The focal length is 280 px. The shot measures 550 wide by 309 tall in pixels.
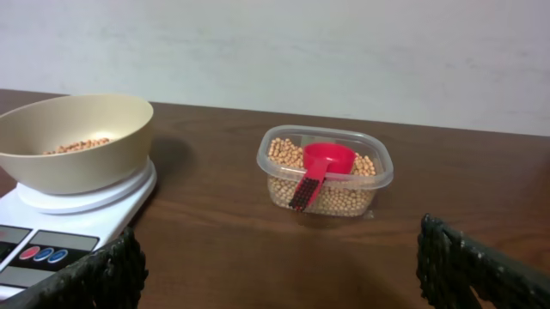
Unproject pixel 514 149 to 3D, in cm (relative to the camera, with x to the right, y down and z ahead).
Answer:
(46.4, -0.6, 52.9)

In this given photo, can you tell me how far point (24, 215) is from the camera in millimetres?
294

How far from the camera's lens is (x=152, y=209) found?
0.34 metres

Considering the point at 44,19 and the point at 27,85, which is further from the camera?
the point at 27,85

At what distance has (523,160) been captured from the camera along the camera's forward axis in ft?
1.62

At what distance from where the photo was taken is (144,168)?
350 mm

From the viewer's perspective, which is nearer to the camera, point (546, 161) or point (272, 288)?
point (272, 288)

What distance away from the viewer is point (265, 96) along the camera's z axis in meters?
0.61

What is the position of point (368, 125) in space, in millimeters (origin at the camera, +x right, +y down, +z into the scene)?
(204, -58, 593)

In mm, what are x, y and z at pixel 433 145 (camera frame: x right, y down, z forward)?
(309, -14, 531)

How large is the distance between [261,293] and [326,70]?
0.45 meters

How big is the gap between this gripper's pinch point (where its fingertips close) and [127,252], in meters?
0.05

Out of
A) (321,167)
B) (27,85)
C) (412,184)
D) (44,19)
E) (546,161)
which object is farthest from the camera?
(27,85)

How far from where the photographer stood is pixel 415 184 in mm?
419

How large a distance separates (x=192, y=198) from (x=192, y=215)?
3.2 cm

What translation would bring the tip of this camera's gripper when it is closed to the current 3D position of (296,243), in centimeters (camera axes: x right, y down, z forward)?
(2.7, 6.6, 21.6)

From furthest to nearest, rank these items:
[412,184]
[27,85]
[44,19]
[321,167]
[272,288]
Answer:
[27,85] → [44,19] → [412,184] → [321,167] → [272,288]

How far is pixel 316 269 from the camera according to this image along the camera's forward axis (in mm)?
282

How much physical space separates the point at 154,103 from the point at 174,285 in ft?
1.55

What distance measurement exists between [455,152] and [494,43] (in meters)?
0.22

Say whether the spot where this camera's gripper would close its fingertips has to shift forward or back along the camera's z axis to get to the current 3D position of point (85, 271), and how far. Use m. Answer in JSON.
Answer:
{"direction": "back", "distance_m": 0.022}

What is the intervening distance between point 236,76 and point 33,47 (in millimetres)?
442

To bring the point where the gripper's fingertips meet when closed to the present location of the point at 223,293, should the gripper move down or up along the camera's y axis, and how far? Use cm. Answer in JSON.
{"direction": "down", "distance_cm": 9.4}

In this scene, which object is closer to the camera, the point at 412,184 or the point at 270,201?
the point at 270,201

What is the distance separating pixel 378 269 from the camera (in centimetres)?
28.5

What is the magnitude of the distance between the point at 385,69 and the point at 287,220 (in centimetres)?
39.2

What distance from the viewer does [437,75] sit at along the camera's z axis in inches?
21.88
